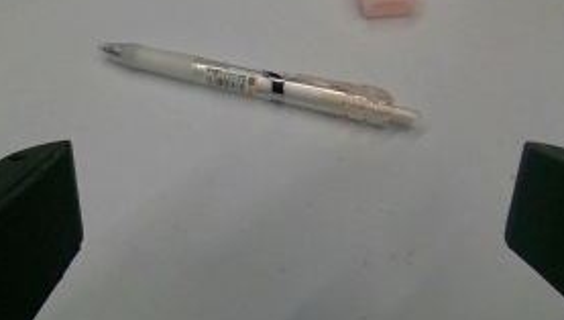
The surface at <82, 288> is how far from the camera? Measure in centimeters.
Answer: 15.6 cm
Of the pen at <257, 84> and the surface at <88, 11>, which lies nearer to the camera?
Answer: The pen at <257, 84>
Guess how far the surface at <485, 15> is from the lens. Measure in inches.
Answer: 8.2 in
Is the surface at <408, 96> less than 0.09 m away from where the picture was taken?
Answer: No
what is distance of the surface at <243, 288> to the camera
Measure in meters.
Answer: 0.152 m
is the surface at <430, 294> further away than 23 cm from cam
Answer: No
